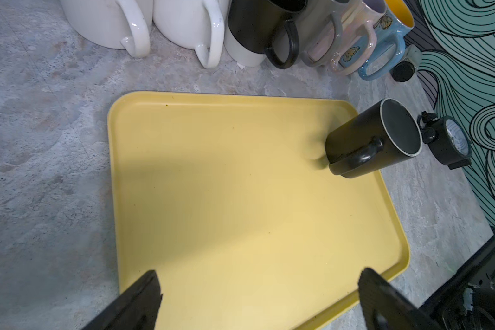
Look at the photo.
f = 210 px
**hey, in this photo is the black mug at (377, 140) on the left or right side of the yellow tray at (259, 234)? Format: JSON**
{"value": "right"}

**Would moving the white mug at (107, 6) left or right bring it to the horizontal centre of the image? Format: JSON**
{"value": "right"}

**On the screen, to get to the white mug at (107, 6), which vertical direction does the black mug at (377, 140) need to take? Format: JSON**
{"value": "up"}

